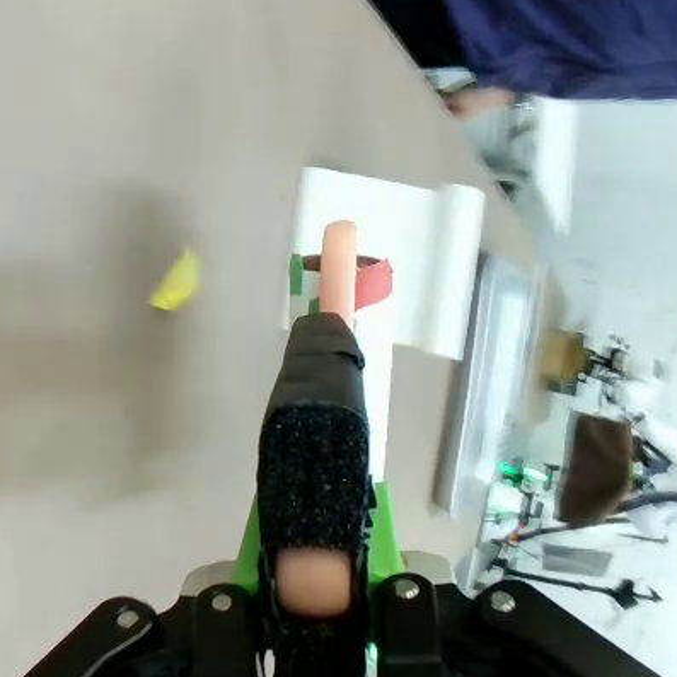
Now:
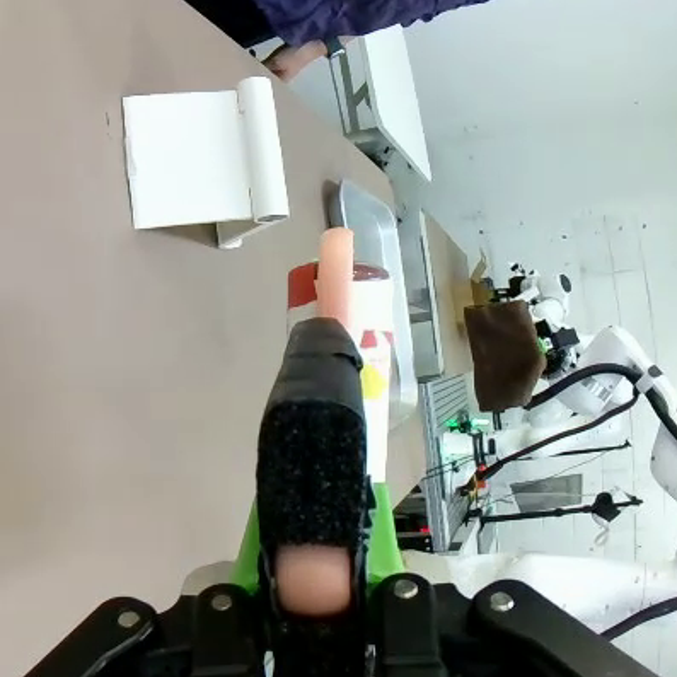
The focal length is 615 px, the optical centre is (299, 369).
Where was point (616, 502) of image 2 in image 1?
[636, 592]
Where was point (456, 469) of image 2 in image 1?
[497, 522]
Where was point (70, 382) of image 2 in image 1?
[175, 519]
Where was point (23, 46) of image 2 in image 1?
[206, 89]
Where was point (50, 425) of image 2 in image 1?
[143, 568]
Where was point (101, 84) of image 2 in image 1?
[288, 144]
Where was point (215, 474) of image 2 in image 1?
hidden
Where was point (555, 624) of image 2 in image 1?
on the gripper
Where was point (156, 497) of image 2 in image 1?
hidden
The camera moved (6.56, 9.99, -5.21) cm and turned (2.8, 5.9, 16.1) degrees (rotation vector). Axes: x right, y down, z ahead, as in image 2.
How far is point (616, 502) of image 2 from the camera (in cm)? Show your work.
In image 1: (636, 592)
Lens distortion: too large to triangulate
Depth by eye ≈ 253.6 cm
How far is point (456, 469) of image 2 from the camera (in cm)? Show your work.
In image 1: (497, 522)
Lens distortion: too large to triangulate
Depth by eye ≈ 234.2 cm
